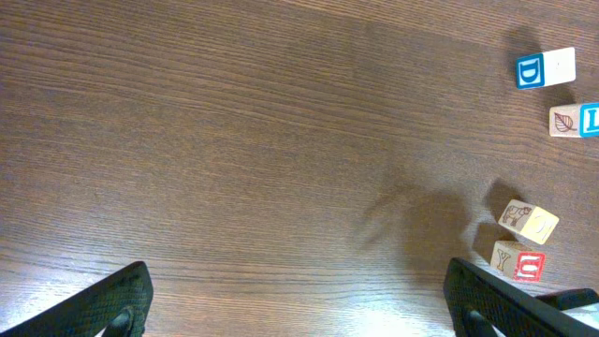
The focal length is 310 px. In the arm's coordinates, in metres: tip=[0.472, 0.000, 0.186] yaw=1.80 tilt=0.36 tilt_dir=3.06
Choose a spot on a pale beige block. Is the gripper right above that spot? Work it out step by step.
Pale beige block: pixel (564, 115)
Going straight down, the gripper lands at: (275, 180)
Gap right in the image ≈ 0.280 m
Gap up in the image ≈ 0.065 m
Image right, in the arm's axes = (cos(yaw), sin(yaw)) = (cos(1.80), sin(1.80)) = (-0.227, 0.974)
Image up, in the arm's axes = (-sin(yaw), cos(yaw)) = (-0.974, -0.227)
Move = gap right × image right + gap up × image up = 0.280 × (-0.227, 0.974) + 0.065 × (-0.974, -0.227) = (-0.127, 0.258) m
New position = tip + move = (0.472, 0.000) + (-0.127, 0.258) = (0.345, 0.258) m
Length of the move = √((-0.127)² + 0.258²) = 0.288 m
Lined up (within 0.02 m)? 0.288 ≥ 0.02, so no
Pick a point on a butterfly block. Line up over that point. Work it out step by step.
Butterfly block: pixel (517, 260)
Going straight down, the gripper lands at: (275, 180)
Gap right in the image ≈ 0.236 m
Gap up in the image ≈ -0.078 m
Image right, in the arm's axes = (cos(yaw), sin(yaw)) = (cos(1.80), sin(1.80)) = (-0.227, 0.974)
Image up, in the arm's axes = (-sin(yaw), cos(yaw)) = (-0.974, -0.227)
Move = gap right × image right + gap up × image up = 0.236 × (-0.227, 0.974) + (-0.078) × (-0.974, -0.227) = (0.022, 0.248) m
New position = tip + move = (0.472, 0.000) + (0.022, 0.248) = (0.494, 0.248) m
Length of the move = √(0.022² + 0.248²) = 0.249 m
Lined up before moving (within 0.02 m)? 0.249 ≥ 0.02, so no
